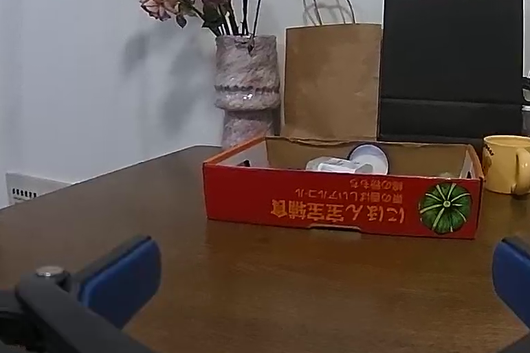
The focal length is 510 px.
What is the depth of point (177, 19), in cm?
96.1
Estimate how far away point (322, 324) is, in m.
0.365
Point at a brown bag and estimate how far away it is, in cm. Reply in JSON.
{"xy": [330, 80], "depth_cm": 98.0}
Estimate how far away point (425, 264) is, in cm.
48.2
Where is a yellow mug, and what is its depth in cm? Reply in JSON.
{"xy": [514, 165], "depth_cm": 71.9}
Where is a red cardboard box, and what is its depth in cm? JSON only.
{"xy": [340, 209], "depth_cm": 56.9}
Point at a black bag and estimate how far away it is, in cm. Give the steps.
Location: (449, 56)
Endpoints: (382, 38), (522, 42)
Size in pixels = √((522 − 382)² + (42 − 38)²) = 140 px
Real size ≈ 24.8 cm
Depth = focal length × real size ÷ size in pixels = 510 × 24.8 ÷ 140 = 90.3 cm
